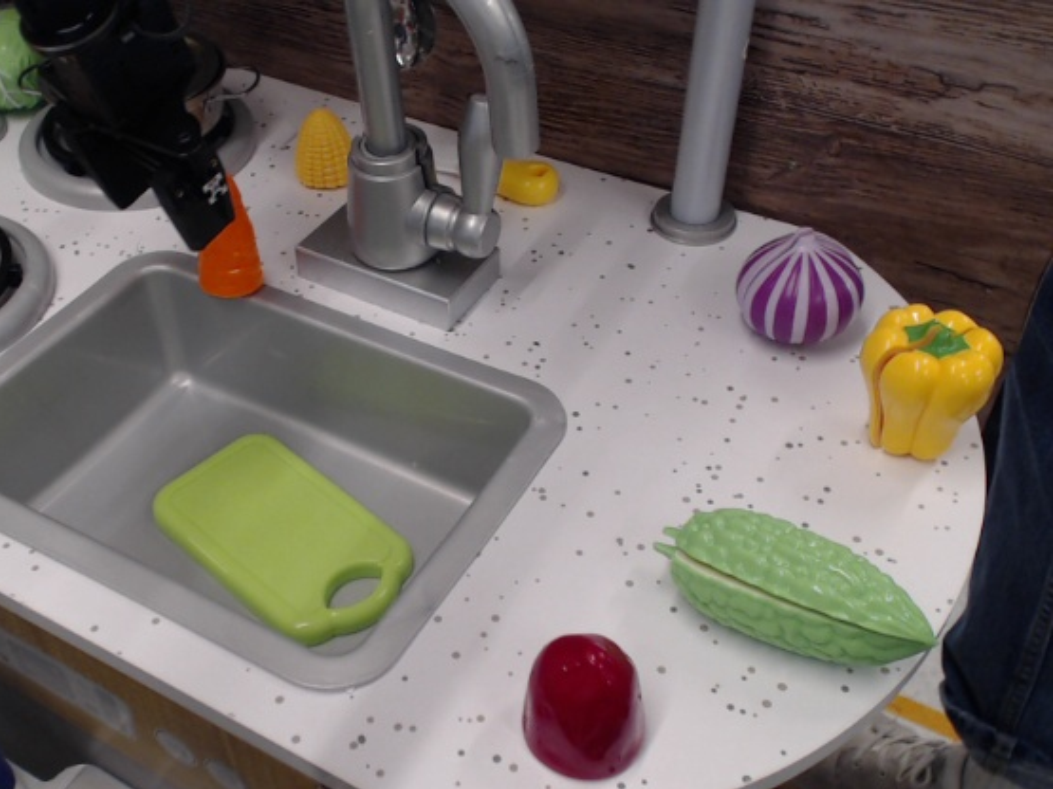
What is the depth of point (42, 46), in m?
0.437
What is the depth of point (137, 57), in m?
0.463
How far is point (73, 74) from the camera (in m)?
0.460
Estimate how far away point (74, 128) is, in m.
0.508
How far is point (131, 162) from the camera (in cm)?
54.0
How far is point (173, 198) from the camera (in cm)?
48.2
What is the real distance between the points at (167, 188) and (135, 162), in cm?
7.6
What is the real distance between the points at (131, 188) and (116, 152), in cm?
2.1
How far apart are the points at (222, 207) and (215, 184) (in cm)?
3.6
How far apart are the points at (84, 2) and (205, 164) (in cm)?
7.5
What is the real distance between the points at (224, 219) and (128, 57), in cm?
8.4
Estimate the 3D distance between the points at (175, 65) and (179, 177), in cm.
4.8
